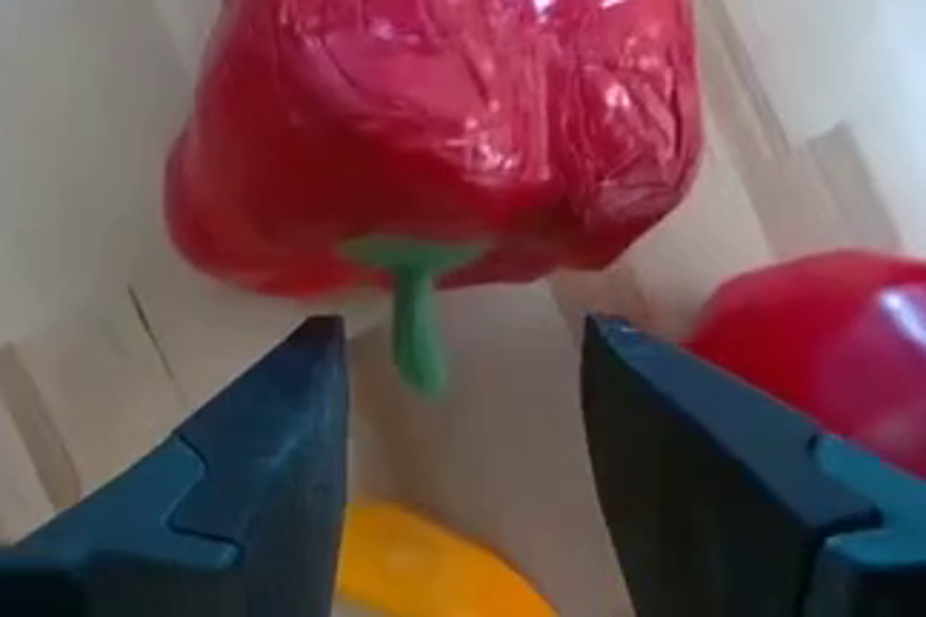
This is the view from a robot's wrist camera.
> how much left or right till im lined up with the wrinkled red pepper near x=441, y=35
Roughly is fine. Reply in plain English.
It's 5 mm to the left.
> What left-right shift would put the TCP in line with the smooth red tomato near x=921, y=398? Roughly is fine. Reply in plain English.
Approximately 59 mm to the right.
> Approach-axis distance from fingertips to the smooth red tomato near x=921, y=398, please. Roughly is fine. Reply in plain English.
The smooth red tomato near x=921, y=398: 9 mm.
